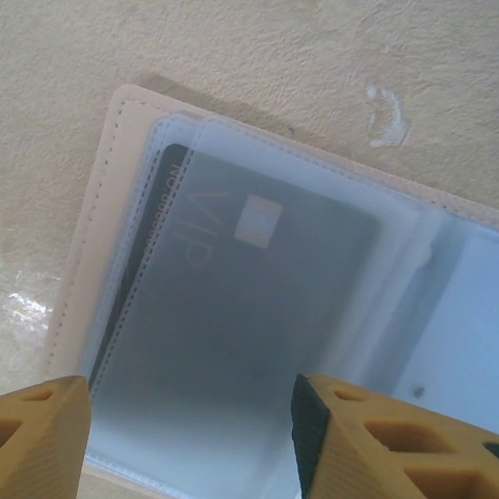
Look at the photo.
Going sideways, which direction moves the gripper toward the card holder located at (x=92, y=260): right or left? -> Left.
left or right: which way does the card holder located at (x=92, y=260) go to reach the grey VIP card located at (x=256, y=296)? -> Right.
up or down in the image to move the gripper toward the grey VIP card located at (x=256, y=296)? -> Up.
